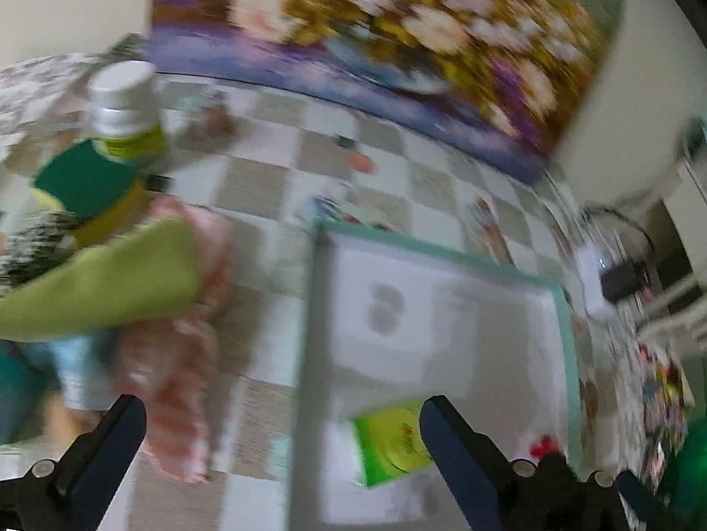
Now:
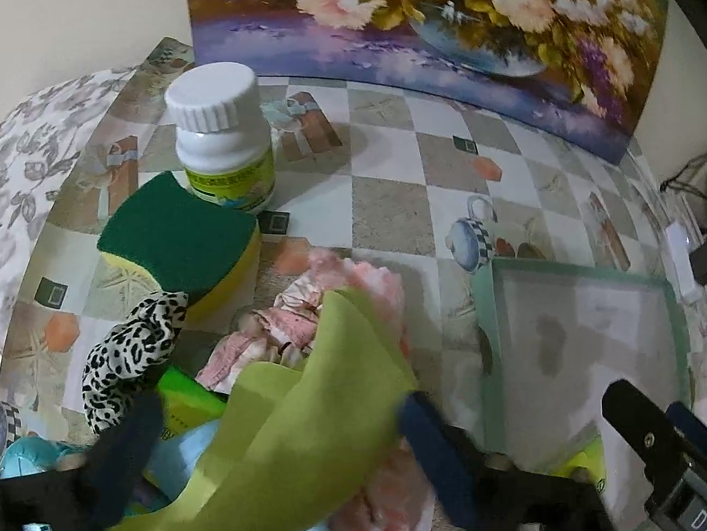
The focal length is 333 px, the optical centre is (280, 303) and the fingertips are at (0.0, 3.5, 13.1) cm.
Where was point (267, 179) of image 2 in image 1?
[155, 148]
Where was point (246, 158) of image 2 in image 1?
[137, 130]
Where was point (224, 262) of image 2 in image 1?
[105, 200]
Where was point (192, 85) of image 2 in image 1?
[109, 74]
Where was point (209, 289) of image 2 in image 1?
[92, 217]
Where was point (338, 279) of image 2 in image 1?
[176, 215]
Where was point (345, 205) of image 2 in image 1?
[217, 176]
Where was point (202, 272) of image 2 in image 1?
[89, 205]
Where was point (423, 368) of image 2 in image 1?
[244, 300]
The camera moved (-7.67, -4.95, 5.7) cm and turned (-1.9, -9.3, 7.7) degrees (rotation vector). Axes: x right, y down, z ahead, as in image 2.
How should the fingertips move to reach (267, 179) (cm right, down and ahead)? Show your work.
In image 1: (155, 148)
Lens distortion: too large to triangulate
Depth by eye ≈ 21.1 cm
Right of the camera ≈ -0.9 cm
Down from the camera ≈ -8.3 cm
Offset = (right, down, depth) − fingertips = (-0.9, -8.3, 21.1) − (0.0, 3.5, 13.1) = (-0.9, -11.8, 8.0) cm
Is that point where the fingertips would close? no
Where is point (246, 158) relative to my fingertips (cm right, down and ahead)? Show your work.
In image 1: (137, 130)
Lens distortion: too large to triangulate
Depth by eye ≈ 17.9 cm
Right of the camera ≈ -2.0 cm
Down from the camera ≈ -8.4 cm
Offset = (right, down, depth) − fingertips = (-2.0, -8.4, 17.9) − (0.0, 3.5, 13.1) = (-2.0, -11.9, 4.8) cm
Is that point where the fingertips would close? no
